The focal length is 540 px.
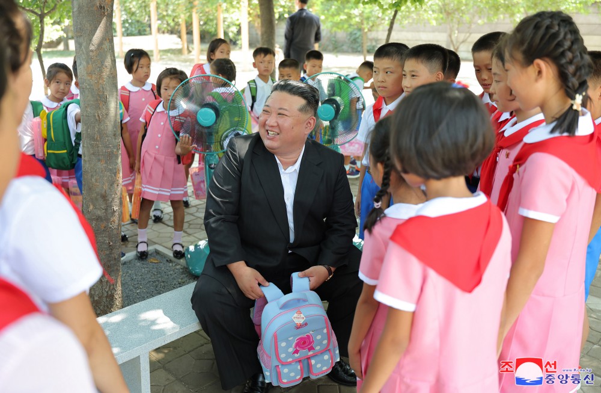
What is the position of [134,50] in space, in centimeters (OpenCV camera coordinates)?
(-173, -152, 560)

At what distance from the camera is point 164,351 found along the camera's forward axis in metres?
3.41

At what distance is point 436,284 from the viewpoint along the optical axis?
1.51 metres

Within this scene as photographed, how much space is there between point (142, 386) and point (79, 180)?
8.54 feet

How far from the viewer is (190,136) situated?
13.9 feet

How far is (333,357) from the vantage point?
2812mm

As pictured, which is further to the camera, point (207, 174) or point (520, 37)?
point (207, 174)

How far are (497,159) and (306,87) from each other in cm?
126

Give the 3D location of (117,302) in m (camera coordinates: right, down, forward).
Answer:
(-1.19, 0.69, 3.48)

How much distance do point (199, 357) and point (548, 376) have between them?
81.0 inches

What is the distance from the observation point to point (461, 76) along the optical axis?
17.7 metres

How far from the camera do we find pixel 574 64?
5.99 ft

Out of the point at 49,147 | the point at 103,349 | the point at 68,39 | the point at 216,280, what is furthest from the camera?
the point at 68,39

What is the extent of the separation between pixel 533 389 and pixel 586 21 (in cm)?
2020

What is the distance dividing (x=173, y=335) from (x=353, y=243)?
1274 millimetres

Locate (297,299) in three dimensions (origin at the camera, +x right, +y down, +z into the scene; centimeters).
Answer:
(-2, 53, 275)

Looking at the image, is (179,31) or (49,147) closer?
(49,147)

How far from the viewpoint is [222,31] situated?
15734mm

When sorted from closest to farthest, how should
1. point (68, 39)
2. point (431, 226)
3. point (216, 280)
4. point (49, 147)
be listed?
1. point (431, 226)
2. point (216, 280)
3. point (49, 147)
4. point (68, 39)

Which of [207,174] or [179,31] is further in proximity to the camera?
[179,31]

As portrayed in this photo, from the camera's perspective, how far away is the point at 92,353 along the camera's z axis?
1172 mm

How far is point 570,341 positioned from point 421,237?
1.07 m

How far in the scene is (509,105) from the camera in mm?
2402
